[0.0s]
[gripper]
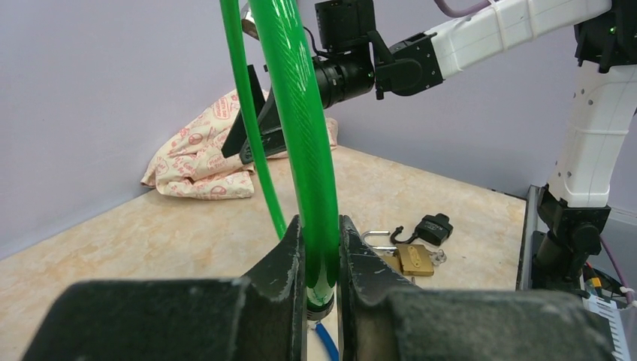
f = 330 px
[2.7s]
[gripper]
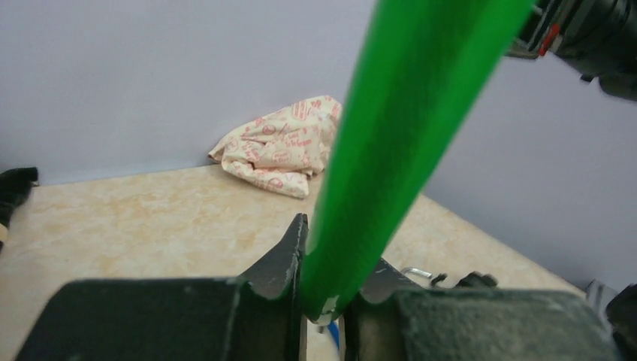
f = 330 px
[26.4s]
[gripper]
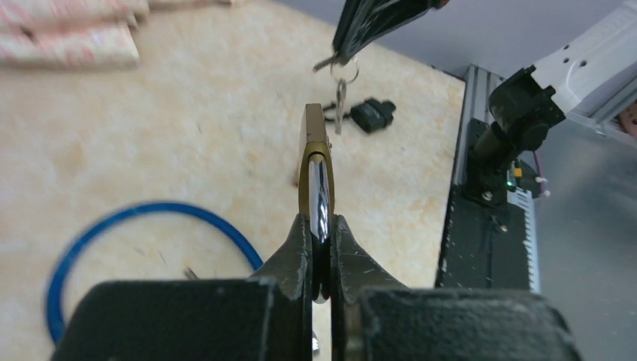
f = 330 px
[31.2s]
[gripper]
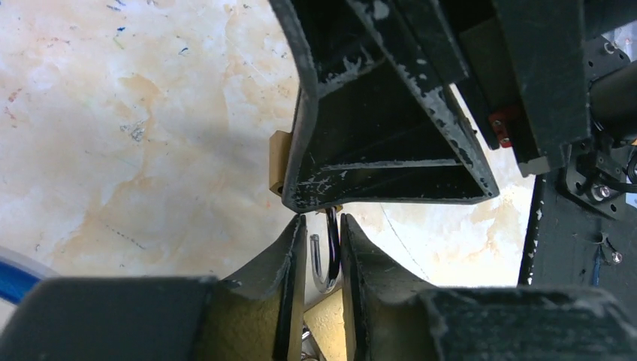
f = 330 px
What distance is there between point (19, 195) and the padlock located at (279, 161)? 12.2 cm
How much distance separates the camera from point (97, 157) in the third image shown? 38.5 cm
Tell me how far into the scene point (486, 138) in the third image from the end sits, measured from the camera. 83.8 cm
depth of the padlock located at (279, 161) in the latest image 14.4 cm
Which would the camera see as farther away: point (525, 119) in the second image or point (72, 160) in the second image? point (525, 119) in the second image
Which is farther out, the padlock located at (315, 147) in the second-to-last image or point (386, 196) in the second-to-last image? point (386, 196) in the second-to-last image
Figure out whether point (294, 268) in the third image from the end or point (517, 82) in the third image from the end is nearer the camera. point (294, 268) in the third image from the end
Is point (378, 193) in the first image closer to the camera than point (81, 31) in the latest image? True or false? false
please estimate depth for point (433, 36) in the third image 72.8 cm
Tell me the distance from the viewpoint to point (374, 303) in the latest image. 6.7 cm
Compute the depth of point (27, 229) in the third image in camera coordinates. 31.9 cm
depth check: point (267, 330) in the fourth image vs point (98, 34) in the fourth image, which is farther point (98, 34) in the fourth image
